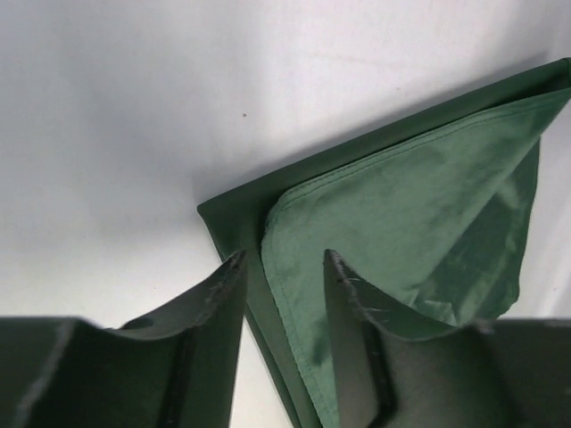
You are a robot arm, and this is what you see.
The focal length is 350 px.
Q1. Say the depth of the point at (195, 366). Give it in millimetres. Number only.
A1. 67

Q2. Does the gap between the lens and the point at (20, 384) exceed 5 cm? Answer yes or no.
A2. No

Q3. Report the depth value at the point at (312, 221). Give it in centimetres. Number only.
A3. 18.6

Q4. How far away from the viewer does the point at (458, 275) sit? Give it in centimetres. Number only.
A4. 27.9

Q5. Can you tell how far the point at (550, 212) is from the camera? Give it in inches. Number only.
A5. 12.4

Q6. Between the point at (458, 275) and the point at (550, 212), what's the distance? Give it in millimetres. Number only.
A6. 120

